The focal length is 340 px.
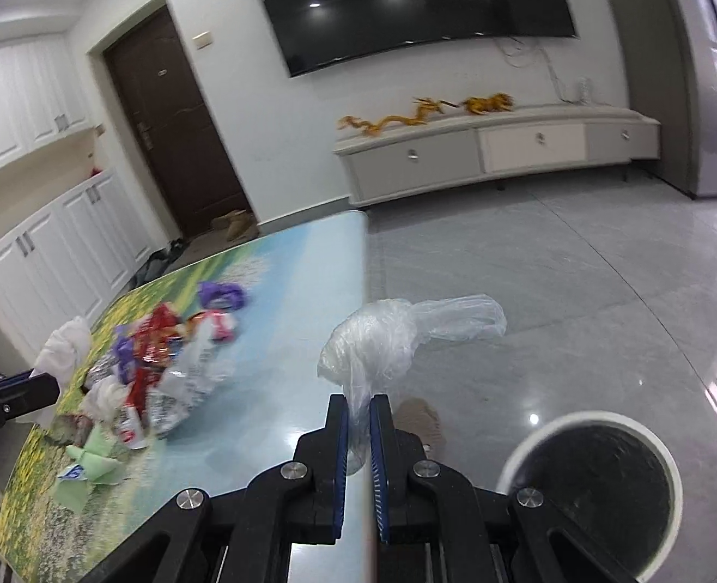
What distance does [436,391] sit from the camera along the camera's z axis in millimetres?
758

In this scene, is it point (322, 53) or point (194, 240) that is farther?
point (194, 240)

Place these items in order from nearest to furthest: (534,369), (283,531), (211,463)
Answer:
(283,531) < (211,463) < (534,369)

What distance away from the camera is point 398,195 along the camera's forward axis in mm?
1529

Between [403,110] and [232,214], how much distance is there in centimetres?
144.9

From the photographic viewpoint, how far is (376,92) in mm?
1490

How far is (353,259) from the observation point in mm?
395

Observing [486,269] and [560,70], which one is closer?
[486,269]

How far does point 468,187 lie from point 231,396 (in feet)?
5.677

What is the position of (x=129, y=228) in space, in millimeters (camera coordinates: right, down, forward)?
(-1773, -531, 2145)

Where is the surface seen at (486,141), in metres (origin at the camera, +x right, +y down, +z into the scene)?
(0.585, -0.701, 1.355)

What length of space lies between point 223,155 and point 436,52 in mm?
1666

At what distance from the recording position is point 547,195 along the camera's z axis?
1431 millimetres

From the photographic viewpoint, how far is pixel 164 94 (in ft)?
6.333

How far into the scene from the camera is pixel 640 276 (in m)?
0.830

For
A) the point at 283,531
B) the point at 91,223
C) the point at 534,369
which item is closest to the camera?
the point at 283,531

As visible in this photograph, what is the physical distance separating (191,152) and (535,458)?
8.999ft

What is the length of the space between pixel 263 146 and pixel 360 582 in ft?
6.165

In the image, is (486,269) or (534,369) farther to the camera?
(486,269)

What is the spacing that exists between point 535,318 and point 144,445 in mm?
928

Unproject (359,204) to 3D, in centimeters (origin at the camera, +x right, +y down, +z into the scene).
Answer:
(0.7, -41.3, 154.7)

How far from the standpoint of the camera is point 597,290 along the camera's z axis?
33.42 inches

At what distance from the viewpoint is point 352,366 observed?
0.123m
